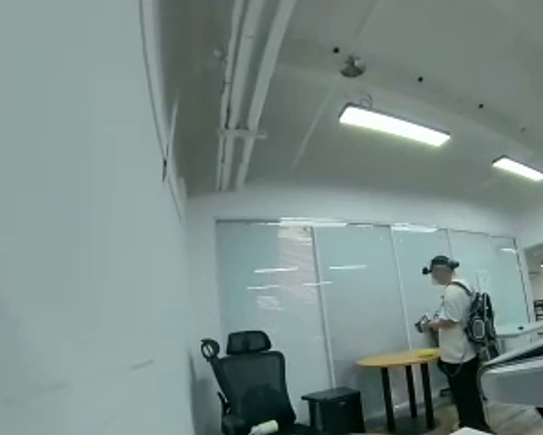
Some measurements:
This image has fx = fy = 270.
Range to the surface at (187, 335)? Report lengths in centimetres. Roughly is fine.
212 cm

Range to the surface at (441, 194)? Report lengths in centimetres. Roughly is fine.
380 cm

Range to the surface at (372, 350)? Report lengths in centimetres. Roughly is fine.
265 cm

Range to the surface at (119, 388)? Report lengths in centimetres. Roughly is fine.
62 cm

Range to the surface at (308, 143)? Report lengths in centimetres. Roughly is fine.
351 cm

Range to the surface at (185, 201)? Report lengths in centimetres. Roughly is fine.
280 cm

